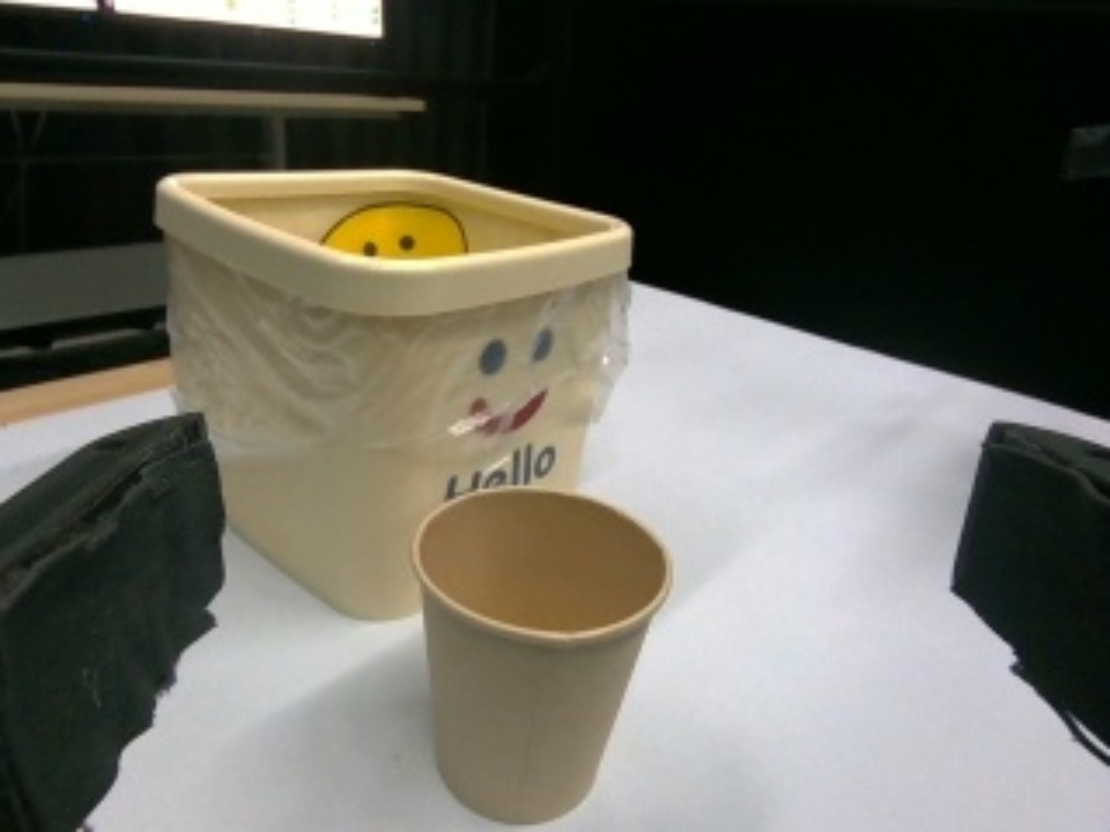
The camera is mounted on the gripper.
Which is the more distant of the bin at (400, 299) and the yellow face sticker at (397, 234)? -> The yellow face sticker.
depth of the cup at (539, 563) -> 25.7 centimeters.
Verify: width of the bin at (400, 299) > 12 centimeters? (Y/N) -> Y.
